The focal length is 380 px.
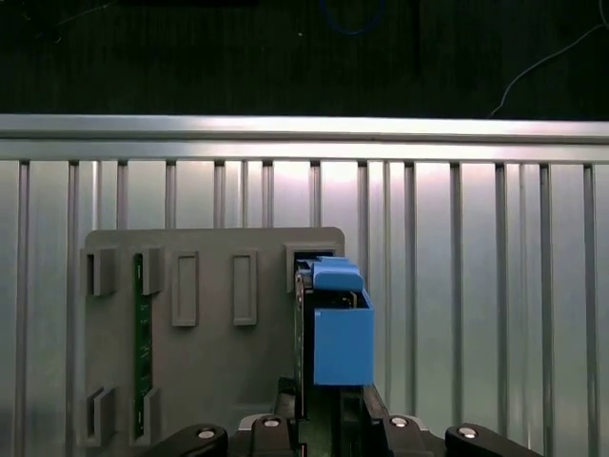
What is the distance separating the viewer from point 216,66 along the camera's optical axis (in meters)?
1.099

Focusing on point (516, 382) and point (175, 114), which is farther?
point (175, 114)

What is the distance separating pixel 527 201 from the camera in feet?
1.059

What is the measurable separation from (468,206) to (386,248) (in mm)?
79

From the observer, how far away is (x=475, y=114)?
115.5 centimetres

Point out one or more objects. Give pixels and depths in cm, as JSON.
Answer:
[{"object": "counter", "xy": [476, 287], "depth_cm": 31.9}, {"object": "stand", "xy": [220, 372], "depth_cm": 29.9}, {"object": "disk", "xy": [338, 333], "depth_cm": 12.3}]

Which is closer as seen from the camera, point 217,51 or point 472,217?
point 472,217

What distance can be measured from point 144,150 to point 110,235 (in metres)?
0.074

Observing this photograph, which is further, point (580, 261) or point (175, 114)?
point (175, 114)

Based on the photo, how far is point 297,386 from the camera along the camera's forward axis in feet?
0.433

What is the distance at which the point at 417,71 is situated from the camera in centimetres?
114.4

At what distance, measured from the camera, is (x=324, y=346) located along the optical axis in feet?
0.402

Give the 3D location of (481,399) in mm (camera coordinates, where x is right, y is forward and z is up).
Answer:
(150, 317, -141)

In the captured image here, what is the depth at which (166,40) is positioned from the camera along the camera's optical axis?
109.2 centimetres

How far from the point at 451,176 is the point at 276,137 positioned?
0.503 feet

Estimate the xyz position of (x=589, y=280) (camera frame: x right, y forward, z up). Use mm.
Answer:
(248, 324, -41)

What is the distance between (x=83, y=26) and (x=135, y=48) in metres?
0.163

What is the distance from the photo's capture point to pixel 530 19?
3.862ft
